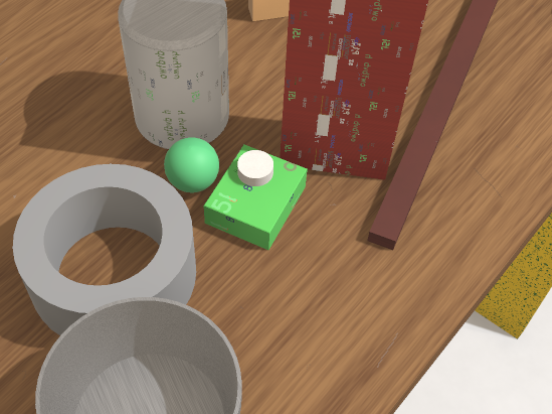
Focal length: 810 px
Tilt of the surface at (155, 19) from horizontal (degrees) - 0 deg
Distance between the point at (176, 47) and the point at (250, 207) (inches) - 4.7 inches
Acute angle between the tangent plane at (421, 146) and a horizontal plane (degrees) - 0 deg
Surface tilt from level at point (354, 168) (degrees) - 90 deg
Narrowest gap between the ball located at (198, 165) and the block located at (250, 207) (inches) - 0.2 inches
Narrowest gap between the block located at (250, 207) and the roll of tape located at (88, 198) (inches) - 0.7 inches
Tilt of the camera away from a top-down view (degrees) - 36 deg
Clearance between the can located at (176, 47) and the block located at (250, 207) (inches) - 1.2 inches
